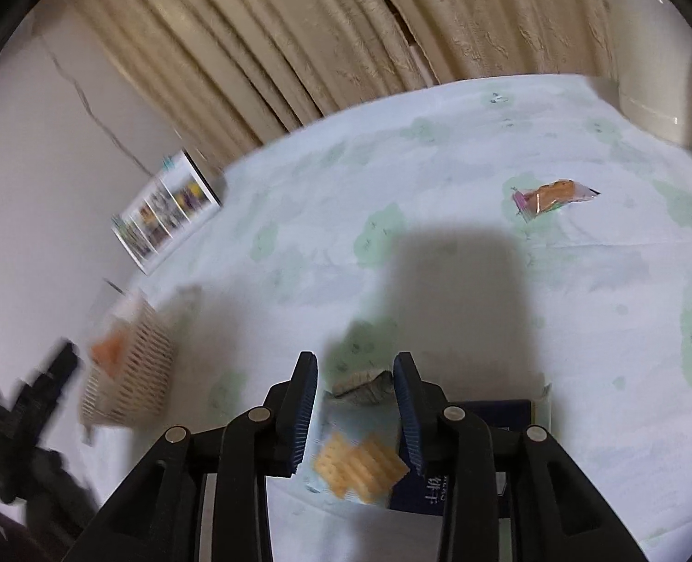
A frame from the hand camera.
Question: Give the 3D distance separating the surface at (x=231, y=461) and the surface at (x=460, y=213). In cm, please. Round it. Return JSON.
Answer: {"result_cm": 21}

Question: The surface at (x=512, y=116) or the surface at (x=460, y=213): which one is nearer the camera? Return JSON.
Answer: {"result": "surface at (x=460, y=213)"}

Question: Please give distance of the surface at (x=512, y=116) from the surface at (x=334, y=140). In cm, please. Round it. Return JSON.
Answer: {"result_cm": 27}

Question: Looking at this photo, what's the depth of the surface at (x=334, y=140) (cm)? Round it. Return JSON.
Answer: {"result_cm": 40}

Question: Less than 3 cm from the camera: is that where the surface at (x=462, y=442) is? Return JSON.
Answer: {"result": false}

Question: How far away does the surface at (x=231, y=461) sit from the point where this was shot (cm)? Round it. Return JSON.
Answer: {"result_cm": 6}

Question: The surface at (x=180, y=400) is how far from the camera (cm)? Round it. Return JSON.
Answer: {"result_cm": 23}

